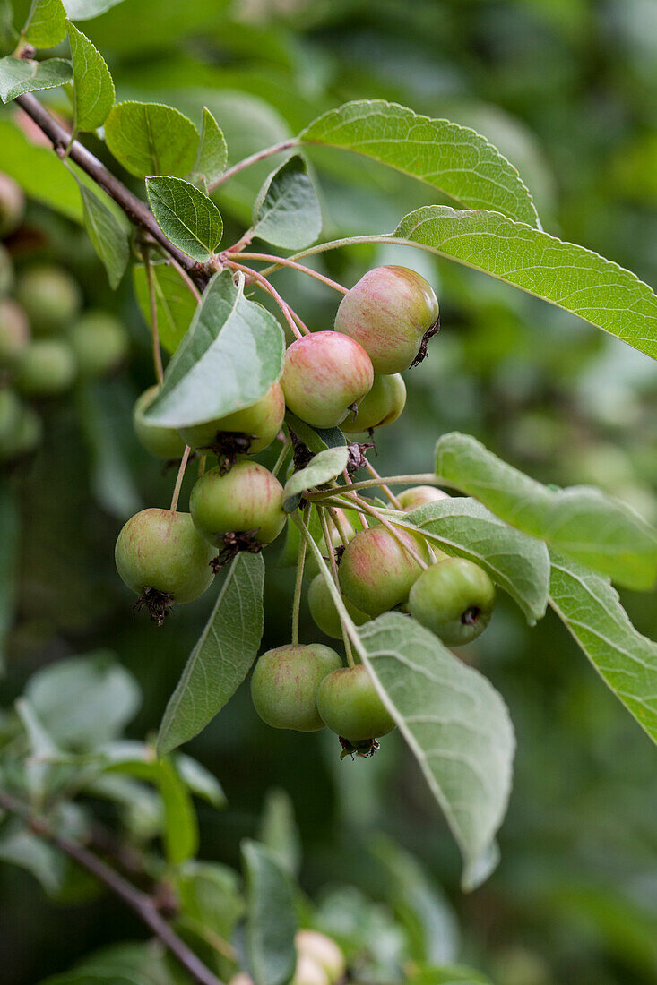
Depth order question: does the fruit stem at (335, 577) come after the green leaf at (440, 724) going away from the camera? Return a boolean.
True
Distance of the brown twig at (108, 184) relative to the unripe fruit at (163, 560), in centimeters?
11.1
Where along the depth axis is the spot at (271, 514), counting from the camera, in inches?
13.3
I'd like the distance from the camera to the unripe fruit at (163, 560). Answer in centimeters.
35.3
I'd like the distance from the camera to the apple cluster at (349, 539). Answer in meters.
0.379
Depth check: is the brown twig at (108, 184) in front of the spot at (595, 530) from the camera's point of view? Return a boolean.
False
